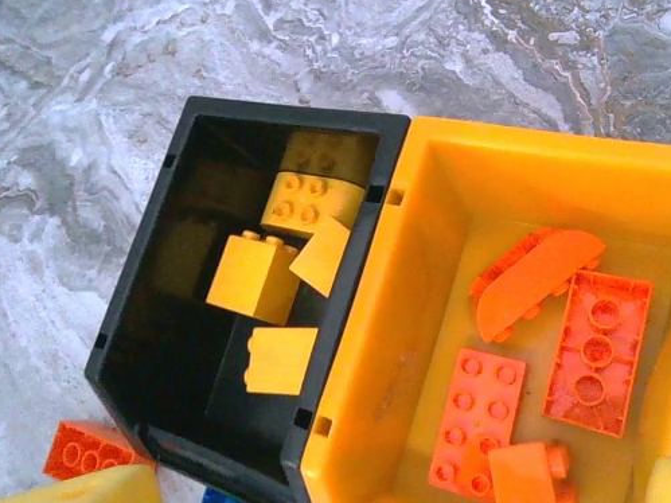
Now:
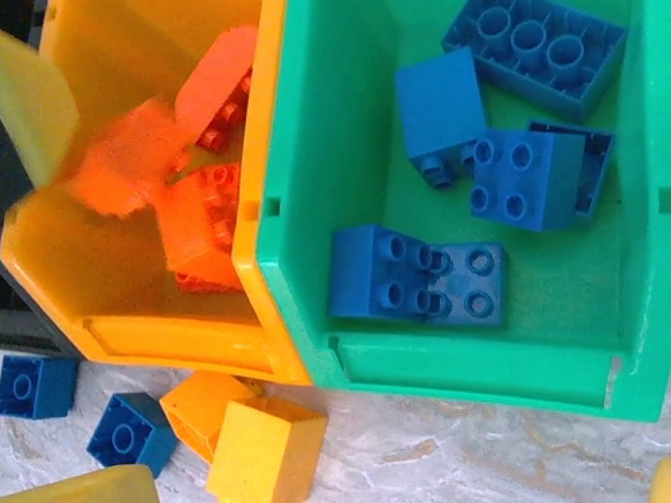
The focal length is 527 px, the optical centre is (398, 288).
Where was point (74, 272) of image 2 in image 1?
[353, 470]
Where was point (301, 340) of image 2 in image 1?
out of view
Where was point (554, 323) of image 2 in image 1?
out of view
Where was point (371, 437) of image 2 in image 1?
out of view
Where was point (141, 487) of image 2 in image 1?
on the gripper
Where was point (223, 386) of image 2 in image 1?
out of view
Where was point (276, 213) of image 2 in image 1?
out of view
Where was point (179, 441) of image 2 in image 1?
out of view
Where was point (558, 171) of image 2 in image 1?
out of view
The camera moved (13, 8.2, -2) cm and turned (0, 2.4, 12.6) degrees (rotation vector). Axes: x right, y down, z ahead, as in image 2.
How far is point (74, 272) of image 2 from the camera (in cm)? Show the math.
In image 1: (353, 470)
Lens distortion: small
Corrected for the turn = (353, 470) rotated by (0, -2.4, -12.6) degrees = (372, 478)
Parallax in x = 372 − 74 = 298 px
Pixels from centre = 372 − 398 = -26 px
Depth = (focal length × move right − pixels from centre × move ahead) / parallax = (527 × 13 − (-26) × (-2)) / 298 = (6851 − 52) / 298 = 6799 / 298 = 22.8 cm
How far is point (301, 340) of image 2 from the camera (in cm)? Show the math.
In image 1: out of view, so can't triangulate
Depth by eye ≈ 18.0 cm
